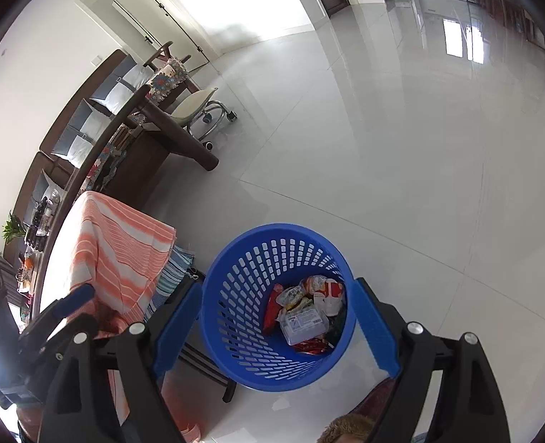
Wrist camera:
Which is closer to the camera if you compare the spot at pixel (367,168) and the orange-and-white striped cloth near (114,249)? the orange-and-white striped cloth near (114,249)
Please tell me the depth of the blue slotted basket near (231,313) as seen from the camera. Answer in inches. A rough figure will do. 16 in
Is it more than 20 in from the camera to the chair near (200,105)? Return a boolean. true
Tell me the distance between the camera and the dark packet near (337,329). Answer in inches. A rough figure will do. 16 in
